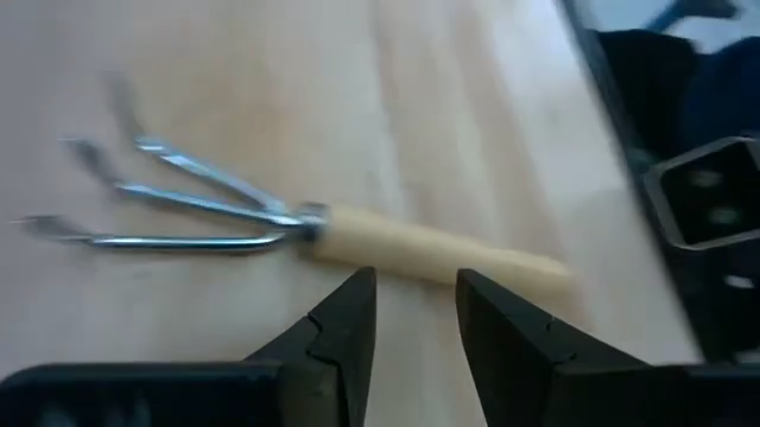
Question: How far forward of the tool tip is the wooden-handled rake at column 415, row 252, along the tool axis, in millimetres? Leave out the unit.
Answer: 16

